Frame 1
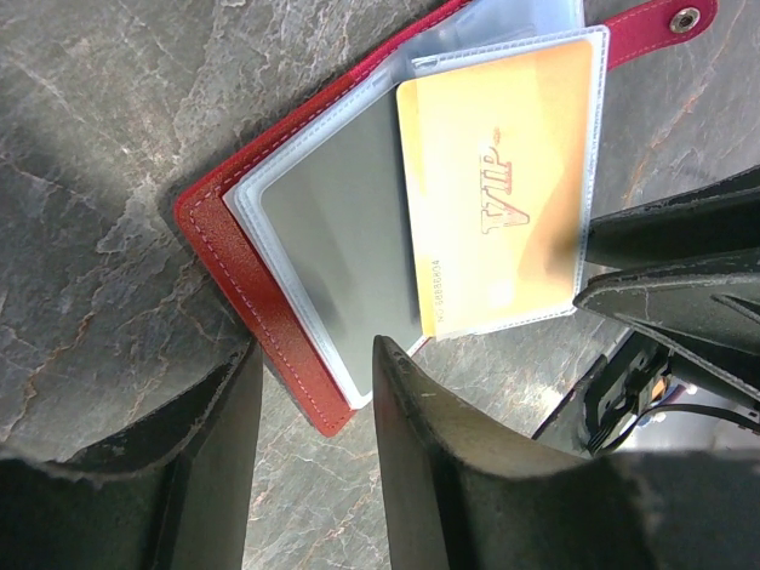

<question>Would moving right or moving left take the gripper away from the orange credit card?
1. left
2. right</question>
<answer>1</answer>
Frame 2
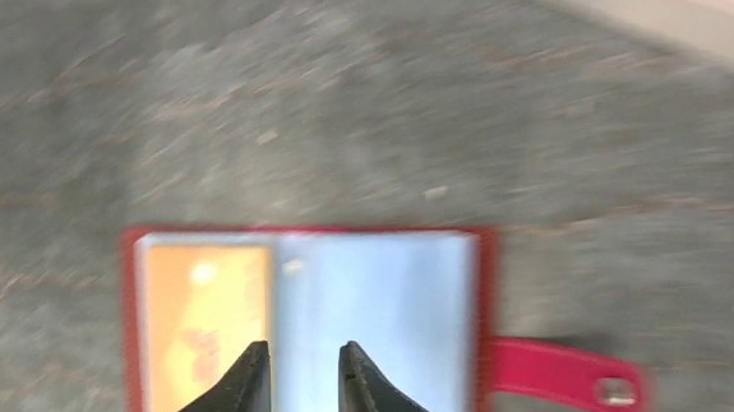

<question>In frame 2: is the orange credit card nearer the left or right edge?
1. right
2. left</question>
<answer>2</answer>
